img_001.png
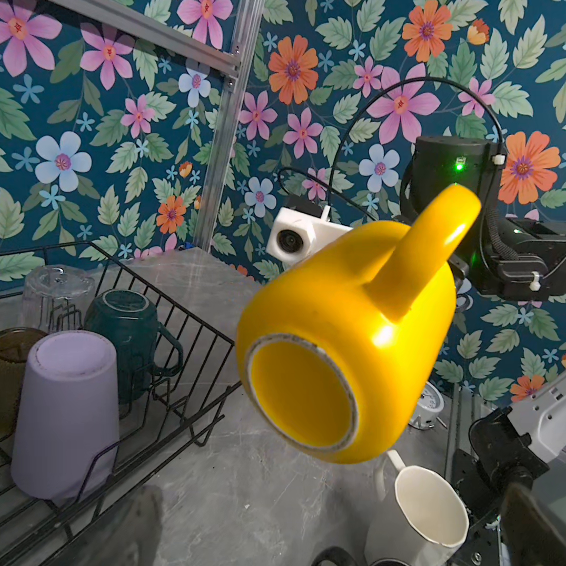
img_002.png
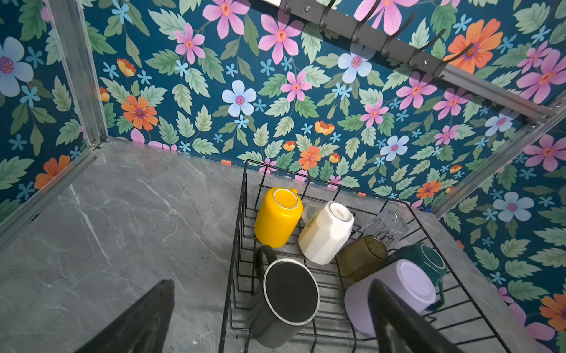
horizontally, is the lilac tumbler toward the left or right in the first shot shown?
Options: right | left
left

